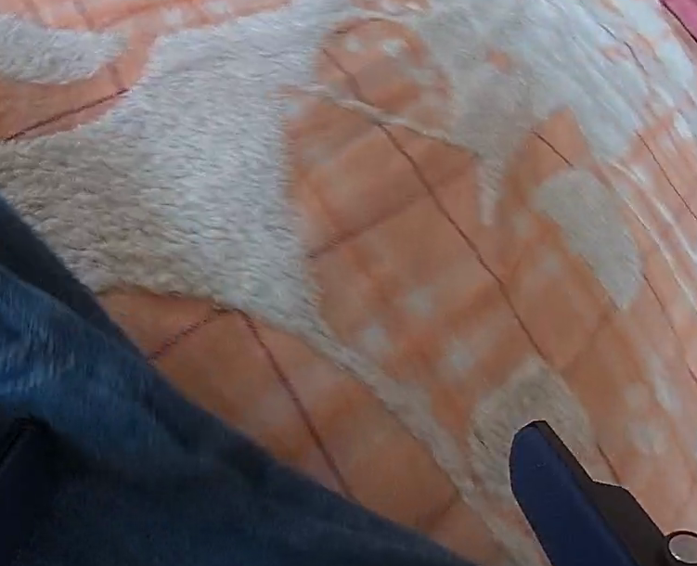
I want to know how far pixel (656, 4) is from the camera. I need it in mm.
~341mm
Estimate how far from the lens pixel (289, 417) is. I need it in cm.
~13.6cm
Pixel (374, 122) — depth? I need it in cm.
~19.1cm
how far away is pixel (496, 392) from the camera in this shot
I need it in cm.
~16.1cm
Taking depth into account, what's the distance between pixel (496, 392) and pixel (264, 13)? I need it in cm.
~15.7cm
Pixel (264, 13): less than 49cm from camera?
yes
